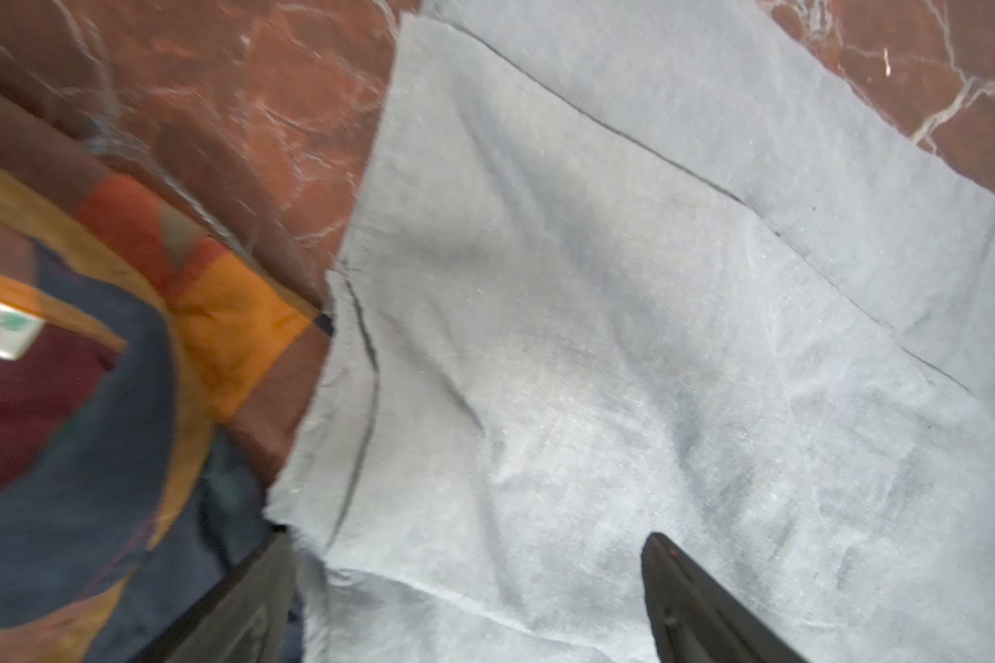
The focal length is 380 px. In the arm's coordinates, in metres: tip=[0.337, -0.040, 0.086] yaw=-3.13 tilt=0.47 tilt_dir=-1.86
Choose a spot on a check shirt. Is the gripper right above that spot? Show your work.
Check shirt: at (71, 383)
Going straight down, the gripper lands at: (438, 460)
Error right in the image ≈ -0.113 m
Error up in the image ≈ 0.038 m
Image right, in the arm's axes = (cos(yaw), sin(yaw)) = (cos(-3.13), sin(-3.13)) = (-1.000, -0.012)
Image up, in the arm's axes = (-sin(yaw), cos(yaw)) = (0.012, -1.000)
Move = error right × image right + error up × image up = -0.113 × (-1.000, -0.012) + 0.038 × (0.012, -1.000) = (0.113, -0.037) m
Goal = tip + move = (0.337, -0.040) + (0.113, -0.037) = (0.450, -0.077) m
Distance to move = √(0.113² + (-0.037)²) = 0.119 m
Lined up (within 0.02 m)? 0.119 ≥ 0.02, so no
